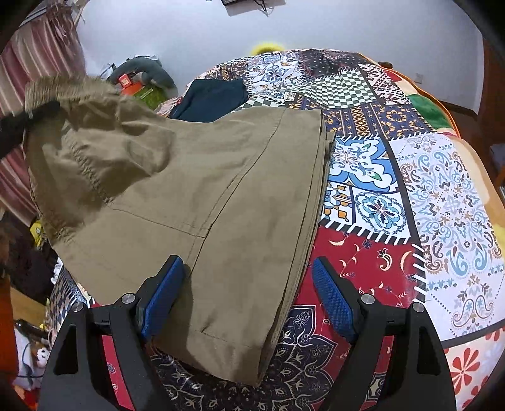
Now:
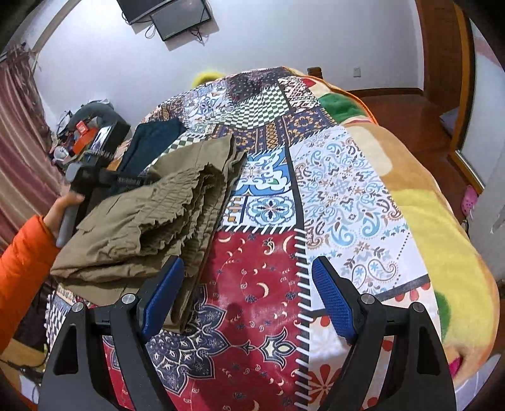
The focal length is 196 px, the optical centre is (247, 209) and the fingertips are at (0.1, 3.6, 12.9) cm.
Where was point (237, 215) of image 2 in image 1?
[347, 210]
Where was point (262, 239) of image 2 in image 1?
[377, 249]
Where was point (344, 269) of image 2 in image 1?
[457, 302]
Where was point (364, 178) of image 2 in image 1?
[472, 203]
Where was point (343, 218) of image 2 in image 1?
[459, 244]
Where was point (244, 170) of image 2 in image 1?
[336, 152]
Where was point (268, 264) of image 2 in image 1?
[385, 283]
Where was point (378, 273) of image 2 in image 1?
[480, 310]
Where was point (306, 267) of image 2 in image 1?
[424, 294]
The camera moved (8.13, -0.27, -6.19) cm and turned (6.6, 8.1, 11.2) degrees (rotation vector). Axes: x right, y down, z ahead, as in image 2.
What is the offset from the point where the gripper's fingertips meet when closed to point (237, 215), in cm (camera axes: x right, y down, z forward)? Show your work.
Match in image 1: (347, 210)
Lens distortion: too large to triangulate
Depth ≈ 24.0 cm
Right of the camera = (x − centre x) × depth ÷ focal length = (237 − 247) × 24.0 ÷ 196 = -1.2 cm
Down from the camera = (y − centre y) × depth ÷ focal length = (215 − 209) × 24.0 ÷ 196 = 0.7 cm
Offset = (right, down, depth) − fingertips = (-1.2, 0.7, 24.0) − (0.1, 3.6, 12.9) = (-1.3, -2.9, 11.1) cm
Between the fingers? no
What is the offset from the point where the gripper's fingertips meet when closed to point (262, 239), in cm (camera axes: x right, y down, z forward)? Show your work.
Match in image 1: (377, 249)
Lens distortion: too large to triangulate
Depth ≈ 21.1 cm
Right of the camera = (x − centre x) × depth ÷ focal length = (262 − 247) × 21.1 ÷ 196 = 1.6 cm
Down from the camera = (y − centre y) × depth ÷ focal length = (239 − 209) × 21.1 ÷ 196 = 3.2 cm
Offset = (right, down, depth) − fingertips = (1.6, 3.2, 21.1) − (0.1, 3.6, 12.9) = (1.5, -0.4, 8.2) cm
Between the fingers? no
